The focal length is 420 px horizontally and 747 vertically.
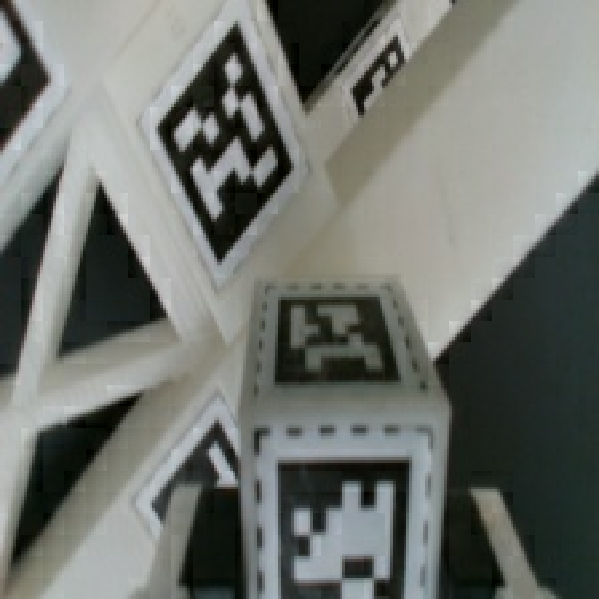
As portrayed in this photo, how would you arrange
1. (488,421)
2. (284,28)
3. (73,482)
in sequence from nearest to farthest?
(284,28), (73,482), (488,421)

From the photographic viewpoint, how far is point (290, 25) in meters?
0.177

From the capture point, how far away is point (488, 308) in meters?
0.215

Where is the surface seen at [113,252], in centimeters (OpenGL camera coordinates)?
(-8.3, 1.0, -18.6)

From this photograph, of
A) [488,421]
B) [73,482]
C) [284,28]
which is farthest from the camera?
[488,421]

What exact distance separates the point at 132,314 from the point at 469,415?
17.1 cm

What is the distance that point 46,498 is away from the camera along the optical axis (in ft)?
0.659

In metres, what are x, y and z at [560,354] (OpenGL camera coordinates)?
(0.136, -0.018, -0.226)

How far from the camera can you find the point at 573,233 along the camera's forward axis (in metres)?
0.214

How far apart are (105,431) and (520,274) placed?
206 mm

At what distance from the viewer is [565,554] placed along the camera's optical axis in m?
0.251

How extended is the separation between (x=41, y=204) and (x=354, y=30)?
138 millimetres

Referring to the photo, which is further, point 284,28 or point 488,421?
point 488,421

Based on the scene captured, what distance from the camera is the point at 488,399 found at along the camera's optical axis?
0.737 ft

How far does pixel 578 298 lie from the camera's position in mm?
221

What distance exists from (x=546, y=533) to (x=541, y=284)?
0.289ft

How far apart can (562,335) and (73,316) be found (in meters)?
0.242

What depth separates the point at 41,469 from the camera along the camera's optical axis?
0.199 m

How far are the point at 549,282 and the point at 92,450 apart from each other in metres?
0.230

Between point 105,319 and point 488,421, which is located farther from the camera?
point 488,421

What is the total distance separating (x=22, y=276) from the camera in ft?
0.597

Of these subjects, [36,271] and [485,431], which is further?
[485,431]

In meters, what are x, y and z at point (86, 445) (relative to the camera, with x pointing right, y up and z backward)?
(-0.101, -0.039, -0.198)
